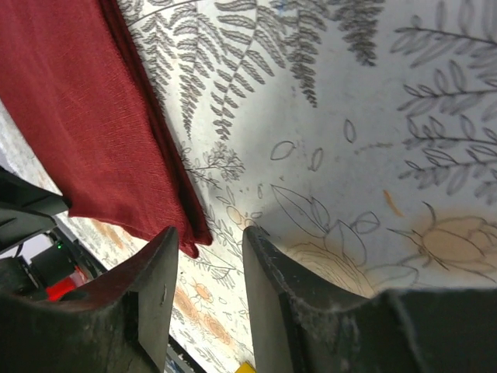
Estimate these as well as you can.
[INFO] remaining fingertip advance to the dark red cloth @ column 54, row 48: 10 cm
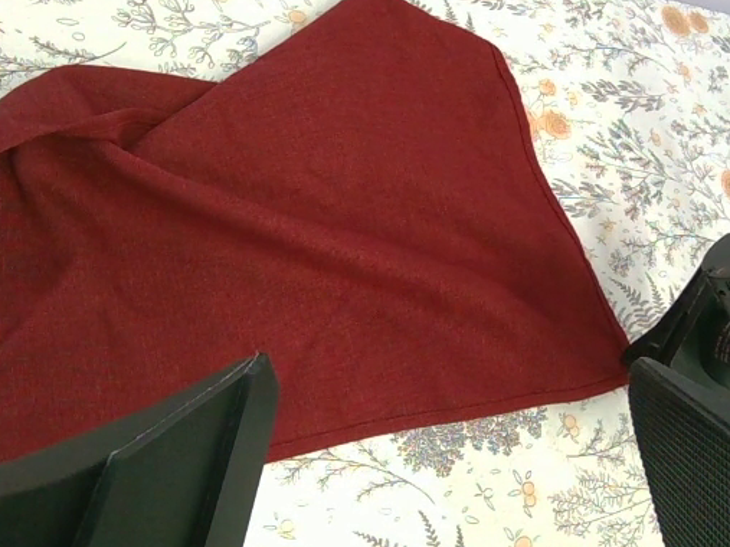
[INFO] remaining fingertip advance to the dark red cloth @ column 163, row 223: 18 cm
